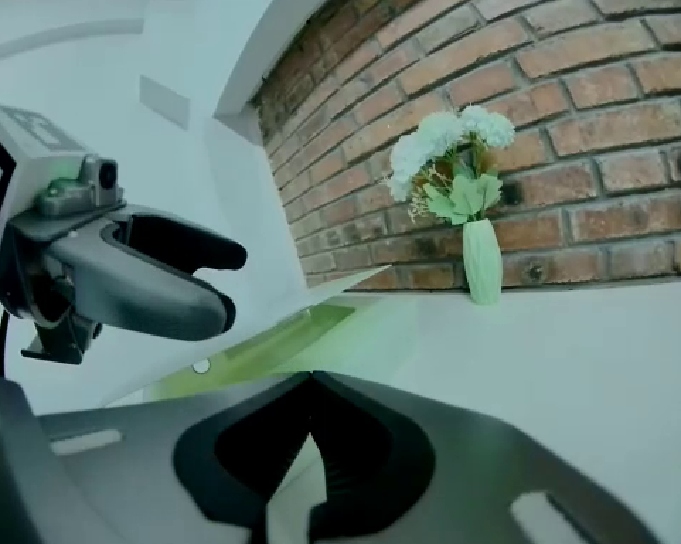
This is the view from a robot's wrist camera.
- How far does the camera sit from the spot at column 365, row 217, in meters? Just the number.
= 0.462
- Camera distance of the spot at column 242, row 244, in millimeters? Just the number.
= 591
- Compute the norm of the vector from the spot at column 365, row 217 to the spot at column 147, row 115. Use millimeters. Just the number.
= 867
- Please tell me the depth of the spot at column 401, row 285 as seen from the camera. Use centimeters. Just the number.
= 45.7
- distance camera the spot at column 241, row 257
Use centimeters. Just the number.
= 16.8
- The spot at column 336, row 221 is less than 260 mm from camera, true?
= No.
